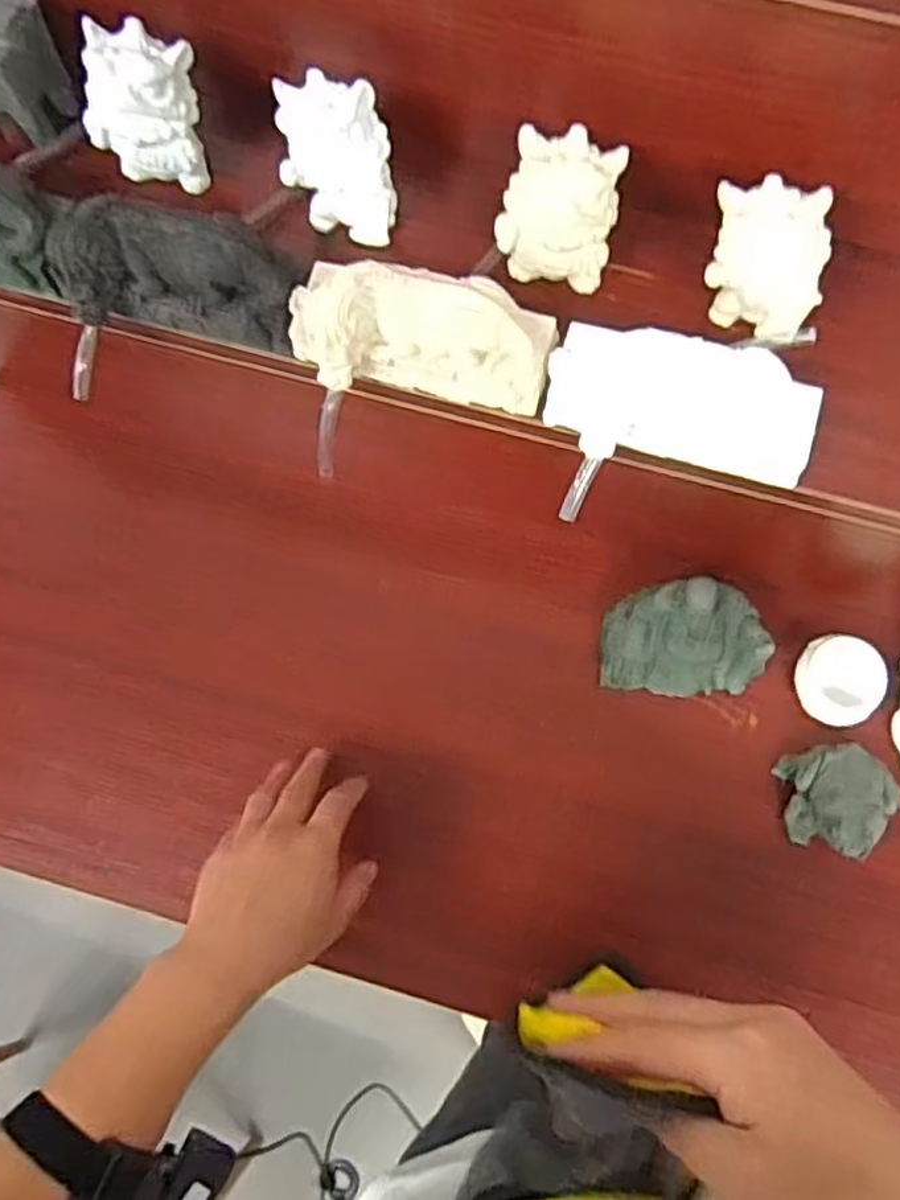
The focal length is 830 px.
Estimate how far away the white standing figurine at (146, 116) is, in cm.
57.4
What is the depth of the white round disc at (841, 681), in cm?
68.4
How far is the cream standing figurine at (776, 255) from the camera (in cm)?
54.4
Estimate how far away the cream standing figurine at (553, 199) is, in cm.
55.2
